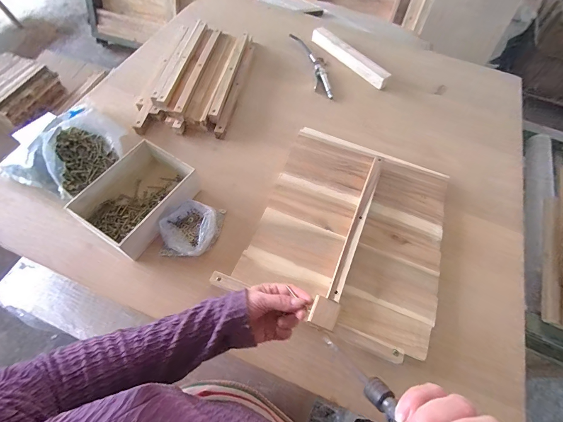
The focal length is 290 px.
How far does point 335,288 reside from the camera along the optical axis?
49.2 centimetres

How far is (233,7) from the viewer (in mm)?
972

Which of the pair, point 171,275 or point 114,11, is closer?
point 171,275

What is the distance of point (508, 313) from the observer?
513 mm

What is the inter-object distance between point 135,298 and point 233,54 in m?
0.636

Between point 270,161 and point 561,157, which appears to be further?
point 561,157

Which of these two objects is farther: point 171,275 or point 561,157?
point 561,157

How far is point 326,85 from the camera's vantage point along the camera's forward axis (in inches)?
31.05

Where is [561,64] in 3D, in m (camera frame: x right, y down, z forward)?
(1.736, -0.907, 1.802)

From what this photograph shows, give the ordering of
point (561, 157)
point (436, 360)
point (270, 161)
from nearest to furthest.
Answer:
point (436, 360) < point (270, 161) < point (561, 157)

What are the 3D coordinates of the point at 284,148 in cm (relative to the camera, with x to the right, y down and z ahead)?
(0.7, -14.2, 66.3)

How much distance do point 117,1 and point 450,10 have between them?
6.634 ft

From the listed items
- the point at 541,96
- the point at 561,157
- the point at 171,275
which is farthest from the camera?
the point at 541,96

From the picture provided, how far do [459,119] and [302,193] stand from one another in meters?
0.494

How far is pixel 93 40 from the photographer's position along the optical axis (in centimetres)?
225.7

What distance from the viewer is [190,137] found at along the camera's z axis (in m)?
0.680

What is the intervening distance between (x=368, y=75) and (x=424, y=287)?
0.588 m

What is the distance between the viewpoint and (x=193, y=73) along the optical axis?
0.731m

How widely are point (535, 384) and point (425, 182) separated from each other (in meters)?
1.236

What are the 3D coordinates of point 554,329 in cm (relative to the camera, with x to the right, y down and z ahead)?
(59.9, 25.9, 63.8)

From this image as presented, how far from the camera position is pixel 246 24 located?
2.984 ft

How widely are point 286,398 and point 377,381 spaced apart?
0.342 m

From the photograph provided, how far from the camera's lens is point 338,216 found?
0.595m
